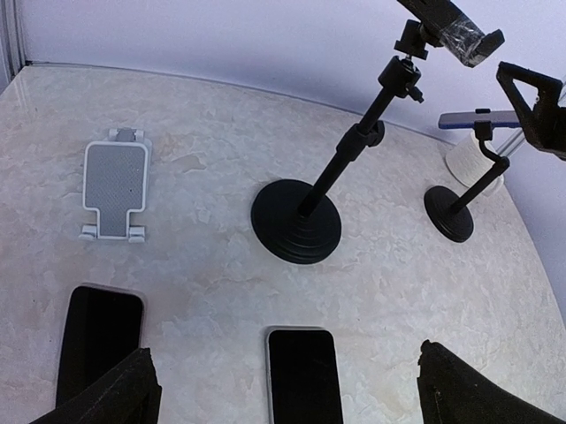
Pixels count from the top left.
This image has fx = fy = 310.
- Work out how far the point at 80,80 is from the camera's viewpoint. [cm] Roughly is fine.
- 39 cm
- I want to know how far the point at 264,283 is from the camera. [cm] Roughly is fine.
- 32 cm
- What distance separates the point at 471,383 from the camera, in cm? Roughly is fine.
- 7 cm
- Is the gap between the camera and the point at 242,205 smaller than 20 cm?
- No
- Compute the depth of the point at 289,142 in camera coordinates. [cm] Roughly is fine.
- 46 cm
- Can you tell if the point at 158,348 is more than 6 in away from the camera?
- Yes
